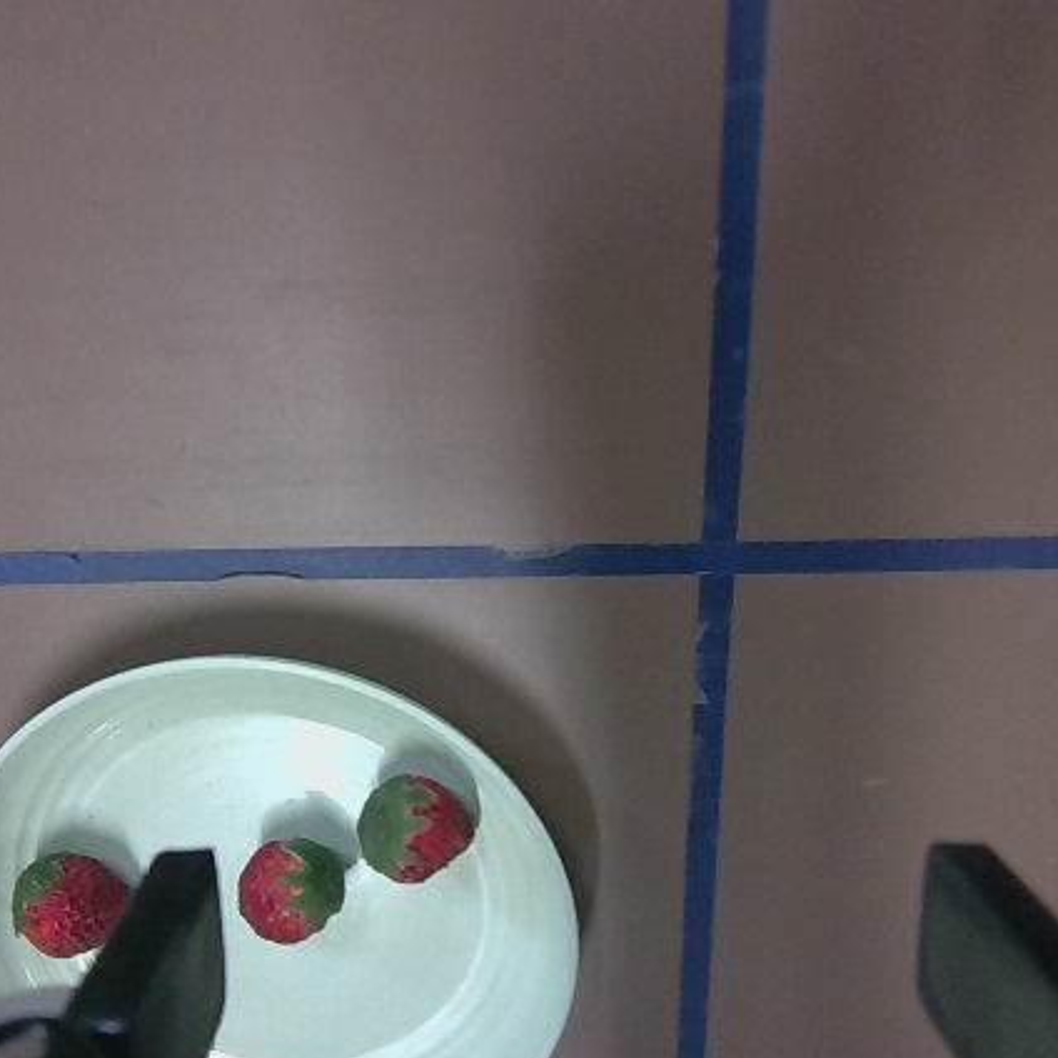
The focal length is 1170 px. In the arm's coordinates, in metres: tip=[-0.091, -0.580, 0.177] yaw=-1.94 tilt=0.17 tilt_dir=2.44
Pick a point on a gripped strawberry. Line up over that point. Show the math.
Gripped strawberry: at (68, 904)
Where the gripper would land: (571, 508)
Offset right in the picture ≈ -0.151 m
Offset up in the picture ≈ -0.116 m
Picture right, in the arm's axes = (cos(yaw), sin(yaw)) = (cos(-1.94), sin(-1.94)) = (-0.361, -0.933)
Picture up, in the arm's axes = (-sin(yaw), cos(yaw)) = (0.933, -0.361)
Move = offset right × picture right + offset up × picture up = -0.151 × (-0.361, -0.933) + (-0.116) × (0.933, -0.361) = (-0.054, 0.183) m
Target = tip + move = (-0.091, -0.580) + (-0.054, 0.183) = (-0.145, -0.397) m
Distance to move = √((-0.054)² + 0.183²) = 0.191 m
Lined up before moving (within 0.02 m)? 0.191 ≥ 0.02, so no
